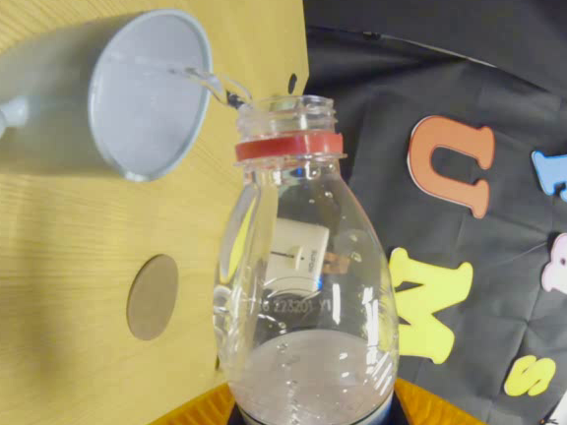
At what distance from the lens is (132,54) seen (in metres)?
0.107

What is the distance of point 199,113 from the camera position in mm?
170

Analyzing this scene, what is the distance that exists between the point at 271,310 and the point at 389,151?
35.27 inches

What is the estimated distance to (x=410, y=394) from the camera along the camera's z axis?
10.1 cm

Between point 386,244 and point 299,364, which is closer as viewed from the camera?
point 299,364

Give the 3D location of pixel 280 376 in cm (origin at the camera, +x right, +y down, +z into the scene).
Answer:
(-0.2, 5.5, 8.4)

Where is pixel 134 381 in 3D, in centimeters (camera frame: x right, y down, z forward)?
(-19.1, 22.5, 31.3)

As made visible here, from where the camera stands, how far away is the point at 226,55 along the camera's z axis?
43.6 cm

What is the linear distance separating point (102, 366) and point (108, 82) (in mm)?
316

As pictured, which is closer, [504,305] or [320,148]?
[320,148]

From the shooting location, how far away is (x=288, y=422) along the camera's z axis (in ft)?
0.269

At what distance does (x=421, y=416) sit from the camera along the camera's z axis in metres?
0.085

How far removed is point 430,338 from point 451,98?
89.6cm

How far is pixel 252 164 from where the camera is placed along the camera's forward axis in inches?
3.72

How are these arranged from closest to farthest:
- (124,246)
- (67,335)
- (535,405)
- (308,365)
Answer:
(308,365)
(67,335)
(124,246)
(535,405)

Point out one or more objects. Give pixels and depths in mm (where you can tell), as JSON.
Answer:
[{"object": "bottle", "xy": [308, 304], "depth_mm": 84}, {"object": "red ring", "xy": [288, 147]}, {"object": "coaster", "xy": [153, 297], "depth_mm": 360}, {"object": "cup", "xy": [101, 97], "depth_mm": 100}, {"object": "thin clear stream", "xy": [205, 78]}, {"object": "light wood table", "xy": [3, 314]}]

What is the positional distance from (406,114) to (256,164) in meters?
0.961

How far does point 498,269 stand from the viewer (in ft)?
2.785
